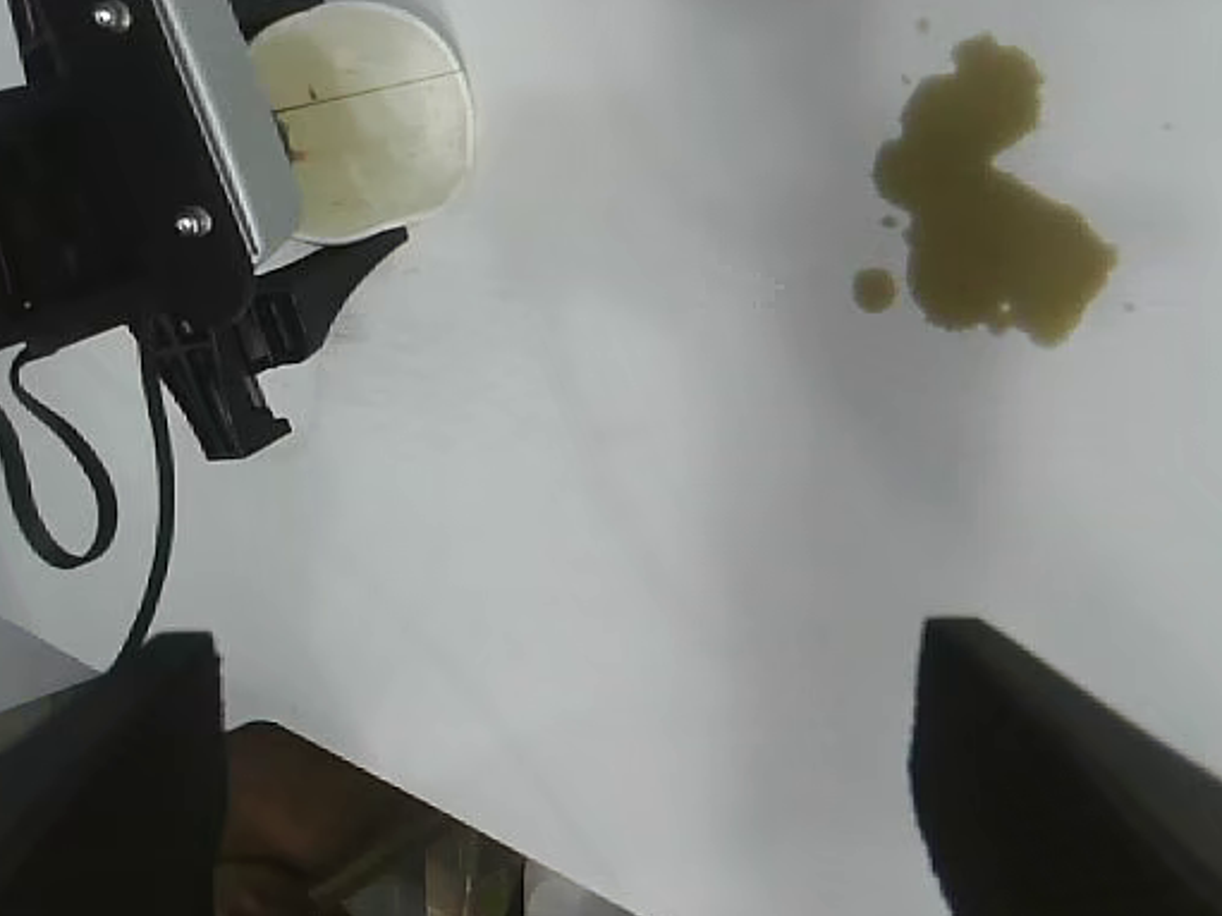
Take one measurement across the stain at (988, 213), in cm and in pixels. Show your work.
Real size ≈ 7.2 cm
Endpoints: (930, 76), (1044, 345)
Size in the image = √((1044 − 930)² + (345 − 76)²) = 292 px
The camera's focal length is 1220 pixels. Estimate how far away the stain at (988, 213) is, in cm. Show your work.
Depth = focal length × real size / size in the image = 1220 × 7.2 / 292 = 30.1 cm
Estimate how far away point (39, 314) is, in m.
0.270
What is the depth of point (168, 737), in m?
0.104
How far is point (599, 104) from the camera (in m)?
0.364
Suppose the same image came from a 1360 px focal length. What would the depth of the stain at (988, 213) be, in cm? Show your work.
Depth = focal length × real size / size in the image = 1360 × 7.2 / 292 = 33.5 cm
